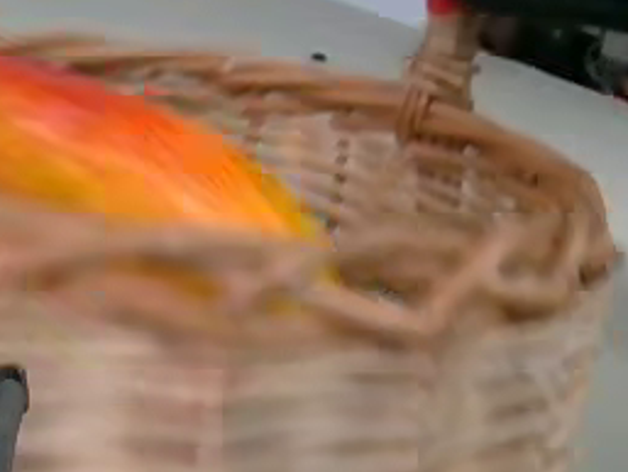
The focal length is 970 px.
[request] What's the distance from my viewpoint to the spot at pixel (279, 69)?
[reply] I'd estimate 279 mm.
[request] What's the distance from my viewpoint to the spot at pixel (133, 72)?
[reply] I'd estimate 275 mm.
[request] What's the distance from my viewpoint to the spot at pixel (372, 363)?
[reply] I'd estimate 144 mm.
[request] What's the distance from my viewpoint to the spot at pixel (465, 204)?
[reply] I'd estimate 258 mm.
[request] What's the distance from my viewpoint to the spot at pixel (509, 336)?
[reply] I'd estimate 159 mm.
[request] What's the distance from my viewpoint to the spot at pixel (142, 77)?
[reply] I'd estimate 276 mm.
